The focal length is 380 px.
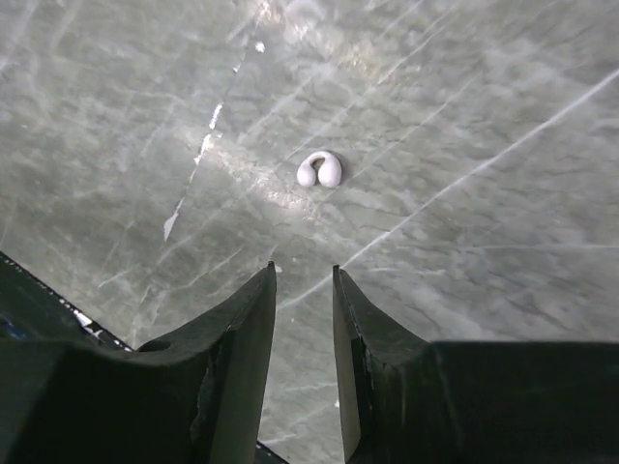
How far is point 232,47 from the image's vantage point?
23.9cm

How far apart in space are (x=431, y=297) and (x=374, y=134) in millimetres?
105

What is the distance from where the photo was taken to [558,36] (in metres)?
0.191

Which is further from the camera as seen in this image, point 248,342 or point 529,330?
point 529,330

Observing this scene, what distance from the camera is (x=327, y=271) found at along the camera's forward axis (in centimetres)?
25.1

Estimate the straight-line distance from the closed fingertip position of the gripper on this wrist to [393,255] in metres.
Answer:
0.103

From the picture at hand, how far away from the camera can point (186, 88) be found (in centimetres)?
25.4

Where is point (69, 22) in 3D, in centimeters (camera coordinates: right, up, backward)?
(-17.7, 14.8, -26.9)

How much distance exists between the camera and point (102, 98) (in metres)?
0.273

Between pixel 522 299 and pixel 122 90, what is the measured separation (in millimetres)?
297

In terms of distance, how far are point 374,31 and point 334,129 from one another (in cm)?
5.9

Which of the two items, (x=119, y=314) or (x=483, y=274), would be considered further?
(x=119, y=314)

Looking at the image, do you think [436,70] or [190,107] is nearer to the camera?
[436,70]

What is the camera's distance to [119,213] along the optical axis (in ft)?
0.949

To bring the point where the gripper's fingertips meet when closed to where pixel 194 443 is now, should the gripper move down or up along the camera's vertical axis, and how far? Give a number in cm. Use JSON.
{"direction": "down", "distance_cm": 1.6}

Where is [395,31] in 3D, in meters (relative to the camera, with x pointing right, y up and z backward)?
(0.044, 0.111, -0.212)

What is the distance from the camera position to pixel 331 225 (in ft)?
0.802

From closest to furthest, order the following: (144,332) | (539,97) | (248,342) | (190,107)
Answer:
(248,342), (539,97), (190,107), (144,332)

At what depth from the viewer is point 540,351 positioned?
33 mm

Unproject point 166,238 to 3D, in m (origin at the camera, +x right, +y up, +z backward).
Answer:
(-0.111, -0.006, -0.281)

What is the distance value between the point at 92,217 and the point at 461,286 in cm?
27.7

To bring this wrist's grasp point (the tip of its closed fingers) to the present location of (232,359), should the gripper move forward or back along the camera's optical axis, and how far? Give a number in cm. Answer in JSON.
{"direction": "back", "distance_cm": 7.4}

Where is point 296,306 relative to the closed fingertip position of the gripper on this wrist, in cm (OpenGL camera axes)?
(-0.9, -3.4, -11.3)

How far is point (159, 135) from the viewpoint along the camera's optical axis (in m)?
0.267

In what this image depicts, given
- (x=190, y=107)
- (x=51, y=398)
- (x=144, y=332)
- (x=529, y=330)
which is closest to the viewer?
(x=51, y=398)

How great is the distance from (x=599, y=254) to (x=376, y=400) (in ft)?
0.698

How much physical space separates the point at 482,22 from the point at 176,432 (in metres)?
0.228
